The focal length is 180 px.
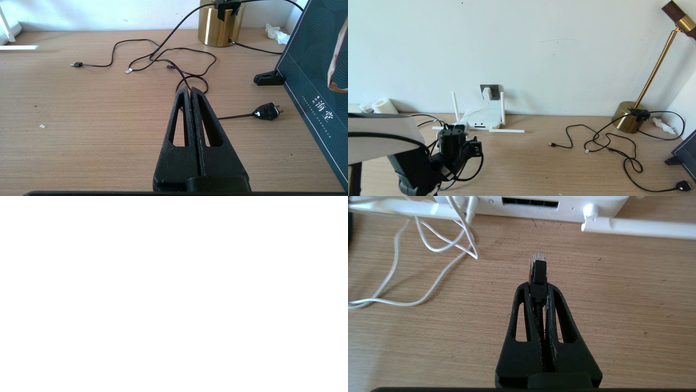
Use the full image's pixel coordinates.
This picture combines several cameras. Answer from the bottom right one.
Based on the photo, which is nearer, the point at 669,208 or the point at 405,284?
the point at 405,284

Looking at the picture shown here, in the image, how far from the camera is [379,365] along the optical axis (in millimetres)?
165

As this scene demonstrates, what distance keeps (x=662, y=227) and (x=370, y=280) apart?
0.31m

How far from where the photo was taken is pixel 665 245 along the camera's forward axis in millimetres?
197

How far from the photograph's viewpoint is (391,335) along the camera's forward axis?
172 mm

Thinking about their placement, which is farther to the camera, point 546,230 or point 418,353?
point 546,230

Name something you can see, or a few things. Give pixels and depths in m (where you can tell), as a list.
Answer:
- router (565, 208): 0.189 m
- ethernet cable (539, 278)
- desk (620, 305): 0.178 m

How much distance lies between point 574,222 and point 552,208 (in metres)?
0.03

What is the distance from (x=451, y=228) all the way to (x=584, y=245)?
0.15 m

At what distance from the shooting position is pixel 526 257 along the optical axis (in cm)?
19.2

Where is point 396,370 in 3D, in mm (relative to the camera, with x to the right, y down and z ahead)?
(-118, 70, 163)

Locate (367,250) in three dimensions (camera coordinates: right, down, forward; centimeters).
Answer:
(-17.8, -5.1, 20.0)

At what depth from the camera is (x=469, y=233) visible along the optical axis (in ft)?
0.61

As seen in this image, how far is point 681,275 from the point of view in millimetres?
187

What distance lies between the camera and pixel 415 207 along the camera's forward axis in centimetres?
18.4

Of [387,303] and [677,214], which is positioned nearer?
[387,303]

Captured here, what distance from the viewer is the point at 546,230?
0.667ft

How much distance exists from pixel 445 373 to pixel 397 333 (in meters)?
0.06
